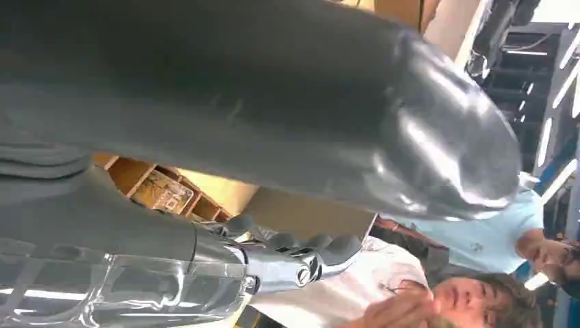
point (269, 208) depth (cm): 53.5
